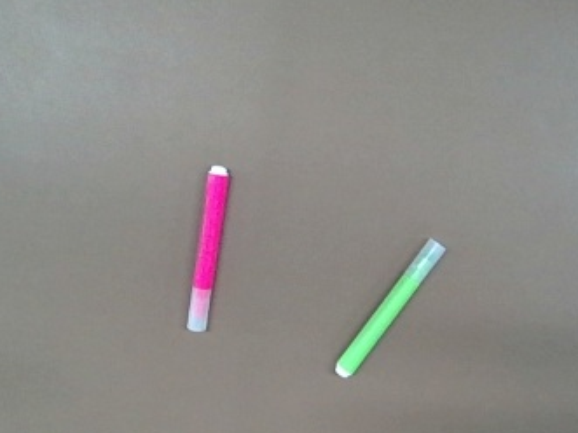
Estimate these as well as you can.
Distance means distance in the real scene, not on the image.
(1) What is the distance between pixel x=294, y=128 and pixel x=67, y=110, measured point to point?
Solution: approximately 17.8 cm
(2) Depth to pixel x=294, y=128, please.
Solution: approximately 53.6 cm
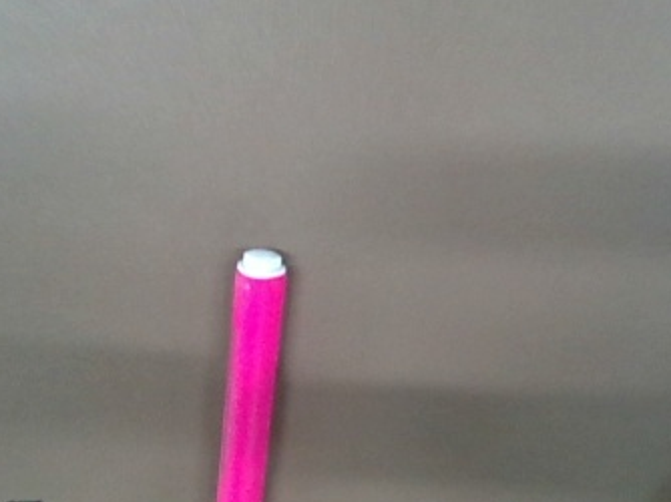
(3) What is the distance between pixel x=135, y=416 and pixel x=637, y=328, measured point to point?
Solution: approximately 17.1 cm
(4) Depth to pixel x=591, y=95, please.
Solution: approximately 23.1 cm
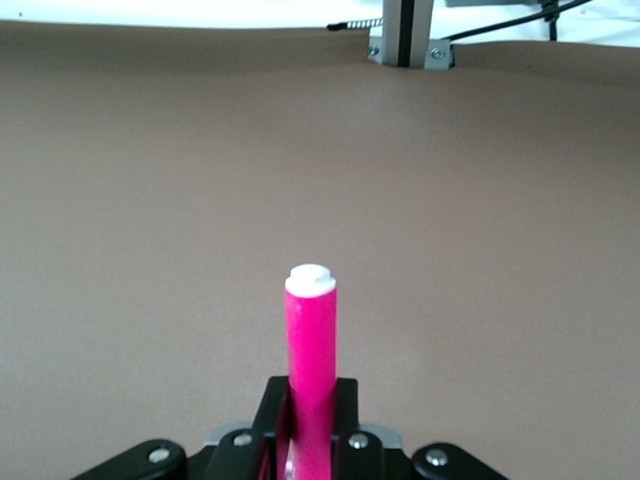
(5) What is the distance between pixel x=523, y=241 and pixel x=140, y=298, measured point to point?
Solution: approximately 28.6 cm
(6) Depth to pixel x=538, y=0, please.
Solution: approximately 41.8 cm
